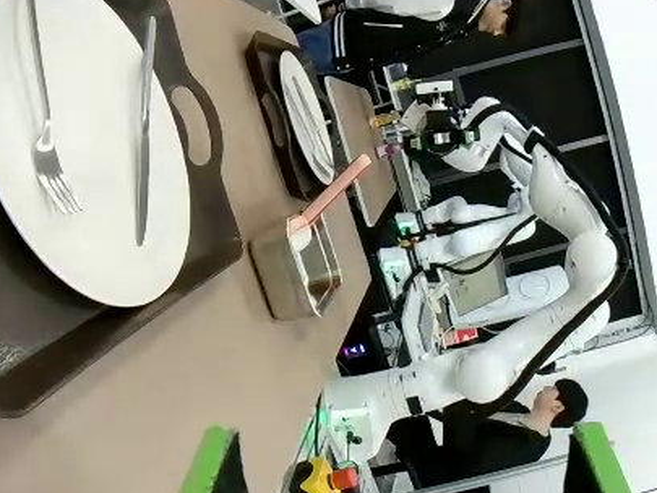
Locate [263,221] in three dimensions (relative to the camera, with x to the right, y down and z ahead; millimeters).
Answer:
(-85, -33, 767)

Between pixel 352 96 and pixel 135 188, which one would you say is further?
pixel 352 96

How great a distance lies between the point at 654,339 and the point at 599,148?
1.699 metres

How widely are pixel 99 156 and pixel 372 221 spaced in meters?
1.931

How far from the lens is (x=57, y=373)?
0.311 m

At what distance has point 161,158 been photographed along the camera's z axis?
0.498 m

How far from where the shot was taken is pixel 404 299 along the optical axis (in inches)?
94.34

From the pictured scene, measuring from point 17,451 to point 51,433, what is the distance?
32 mm

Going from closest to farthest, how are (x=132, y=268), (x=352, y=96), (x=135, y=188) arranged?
(x=132, y=268) < (x=135, y=188) < (x=352, y=96)

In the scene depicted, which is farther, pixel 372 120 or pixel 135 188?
pixel 372 120

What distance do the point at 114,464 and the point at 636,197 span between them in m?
4.762

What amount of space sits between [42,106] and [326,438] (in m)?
0.941

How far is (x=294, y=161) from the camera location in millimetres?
967

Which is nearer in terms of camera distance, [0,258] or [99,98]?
[0,258]

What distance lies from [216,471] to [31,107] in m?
0.309

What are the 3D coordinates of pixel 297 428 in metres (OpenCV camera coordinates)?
(-0.039, 0.213, 0.671)

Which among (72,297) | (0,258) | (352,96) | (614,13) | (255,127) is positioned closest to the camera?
(0,258)

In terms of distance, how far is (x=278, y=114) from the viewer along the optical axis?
91.5cm

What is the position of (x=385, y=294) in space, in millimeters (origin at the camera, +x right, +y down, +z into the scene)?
(219, 186, 2282)

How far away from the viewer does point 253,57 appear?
874 millimetres

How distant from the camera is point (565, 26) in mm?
4215

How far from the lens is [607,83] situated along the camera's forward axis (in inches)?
165.98

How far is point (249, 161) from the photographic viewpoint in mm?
772
